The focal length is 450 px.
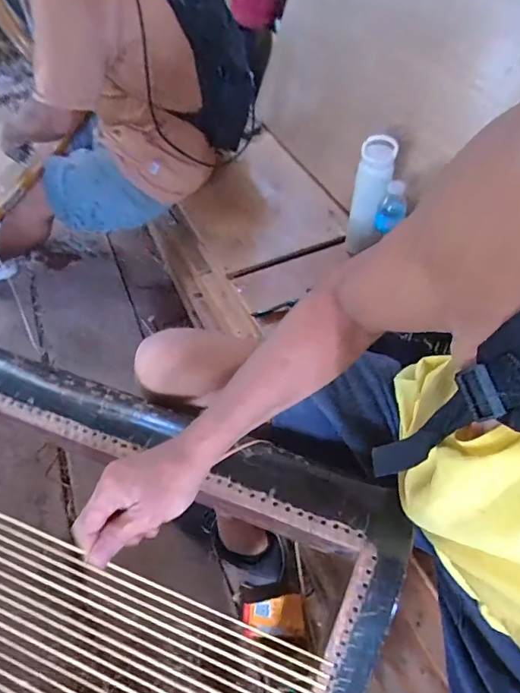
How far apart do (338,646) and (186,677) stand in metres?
0.166

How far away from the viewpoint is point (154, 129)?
1014mm

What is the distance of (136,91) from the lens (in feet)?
3.173

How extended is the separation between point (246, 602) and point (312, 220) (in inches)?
32.07

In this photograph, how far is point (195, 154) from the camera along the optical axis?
3.407 feet

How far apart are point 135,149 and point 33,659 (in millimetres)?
965

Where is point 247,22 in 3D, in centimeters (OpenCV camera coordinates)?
(-3.7, -95.5, 138.3)

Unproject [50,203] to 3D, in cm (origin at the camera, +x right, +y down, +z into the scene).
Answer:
(-49.8, -33.9, 108.1)

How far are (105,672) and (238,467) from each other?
264 millimetres

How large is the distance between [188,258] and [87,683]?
2.897 feet

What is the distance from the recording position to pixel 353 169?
1066 millimetres

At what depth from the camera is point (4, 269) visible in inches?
52.56

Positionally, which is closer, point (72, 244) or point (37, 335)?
point (37, 335)

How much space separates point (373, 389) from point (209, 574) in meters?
0.541

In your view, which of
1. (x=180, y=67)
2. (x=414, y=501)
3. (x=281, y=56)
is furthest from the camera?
(x=281, y=56)

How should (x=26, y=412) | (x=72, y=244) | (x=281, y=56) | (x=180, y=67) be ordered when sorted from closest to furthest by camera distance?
(x=26, y=412)
(x=180, y=67)
(x=281, y=56)
(x=72, y=244)

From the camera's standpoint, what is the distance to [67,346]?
4.021 feet

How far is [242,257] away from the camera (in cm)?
99.2

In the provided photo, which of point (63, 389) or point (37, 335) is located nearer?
point (63, 389)

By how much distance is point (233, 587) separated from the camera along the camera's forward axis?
832 millimetres

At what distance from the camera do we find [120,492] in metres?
0.388

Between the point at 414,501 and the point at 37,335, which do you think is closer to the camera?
the point at 414,501

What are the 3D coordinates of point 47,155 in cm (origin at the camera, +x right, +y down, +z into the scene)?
(-50.7, -45.2, 109.0)
